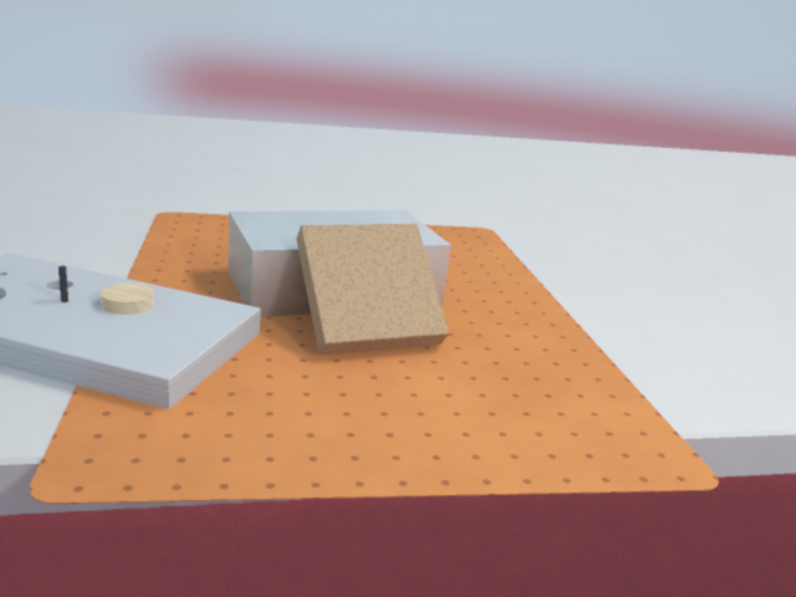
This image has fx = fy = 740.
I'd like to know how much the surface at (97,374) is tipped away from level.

about 90 deg

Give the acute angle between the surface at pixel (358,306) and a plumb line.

about 52 deg

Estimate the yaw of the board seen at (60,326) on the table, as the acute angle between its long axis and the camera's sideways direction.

about 17 deg

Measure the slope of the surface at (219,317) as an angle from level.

about 0 deg

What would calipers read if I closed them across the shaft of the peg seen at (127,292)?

about 0.03m

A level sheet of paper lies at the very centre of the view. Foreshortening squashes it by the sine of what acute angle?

about 22 deg

